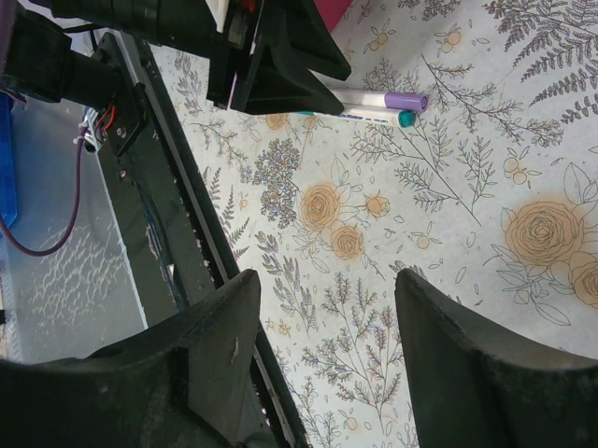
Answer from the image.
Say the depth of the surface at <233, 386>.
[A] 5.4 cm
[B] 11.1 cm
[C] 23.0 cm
B
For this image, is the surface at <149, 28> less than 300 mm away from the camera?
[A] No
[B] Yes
B
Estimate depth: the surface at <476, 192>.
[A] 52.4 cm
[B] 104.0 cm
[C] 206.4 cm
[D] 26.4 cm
D
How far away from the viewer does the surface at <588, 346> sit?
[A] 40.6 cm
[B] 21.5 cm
B
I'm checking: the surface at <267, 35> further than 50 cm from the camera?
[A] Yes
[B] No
B
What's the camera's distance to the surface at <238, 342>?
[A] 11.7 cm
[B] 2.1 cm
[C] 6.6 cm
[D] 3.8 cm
A
